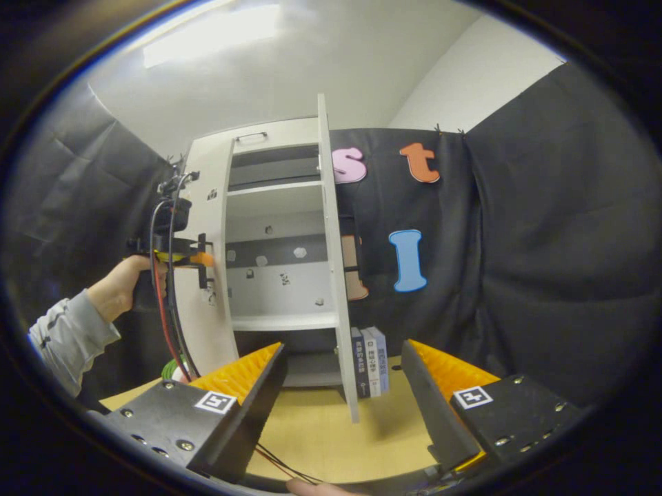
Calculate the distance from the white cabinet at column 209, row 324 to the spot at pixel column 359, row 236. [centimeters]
The vector from the white cabinet at column 209, row 324 to the spot at pixel column 359, row 236 has a length of 67.5 centimetres.
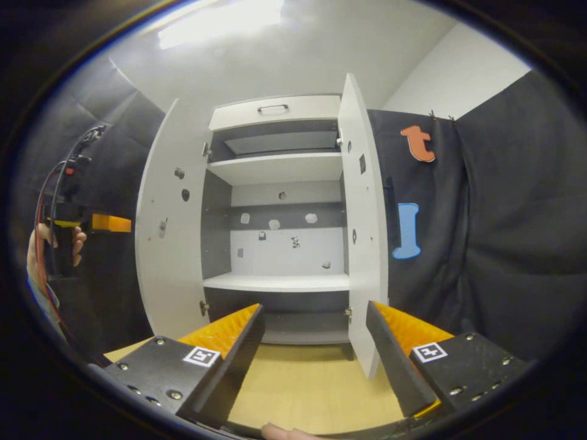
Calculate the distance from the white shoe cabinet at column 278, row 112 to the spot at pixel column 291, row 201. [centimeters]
The vector from the white shoe cabinet at column 278, row 112 to the spot at pixel column 291, row 201 has a length of 41.5 centimetres.
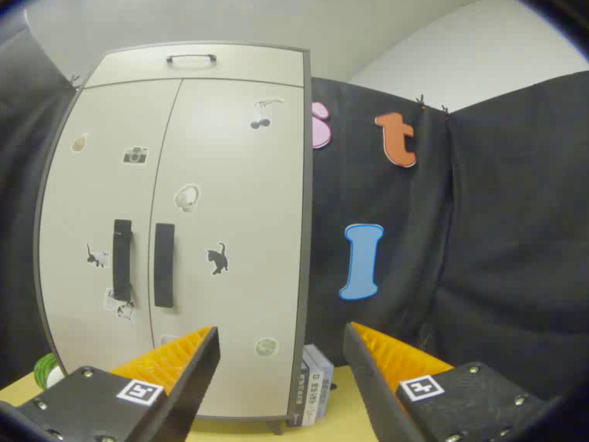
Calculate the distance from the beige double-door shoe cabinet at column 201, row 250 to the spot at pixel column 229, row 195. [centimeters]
The vector from the beige double-door shoe cabinet at column 201, row 250 to the spot at pixel column 229, row 195 has a length of 10.9 centimetres.
